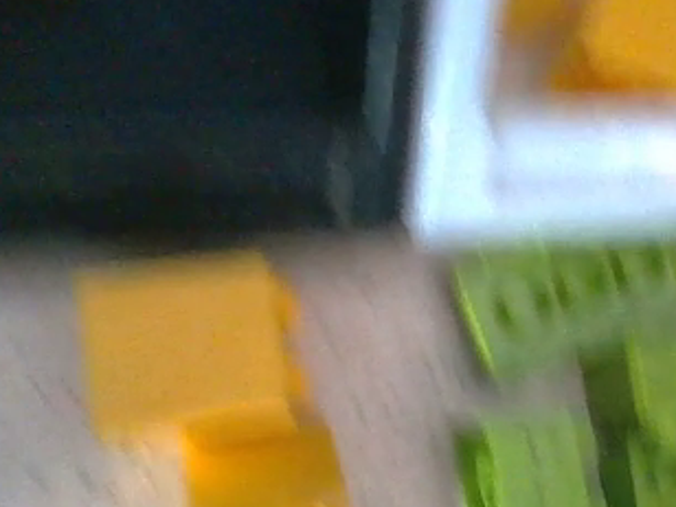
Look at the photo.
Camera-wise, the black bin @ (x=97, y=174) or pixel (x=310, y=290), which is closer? the black bin @ (x=97, y=174)
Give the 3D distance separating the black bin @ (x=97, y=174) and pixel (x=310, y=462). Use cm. 7.0 centimetres
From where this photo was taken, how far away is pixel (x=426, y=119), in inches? 6.6 inches
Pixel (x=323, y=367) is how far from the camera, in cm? 20.3 centimetres
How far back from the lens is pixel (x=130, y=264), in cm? 20.4 centimetres
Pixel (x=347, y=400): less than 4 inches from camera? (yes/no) no
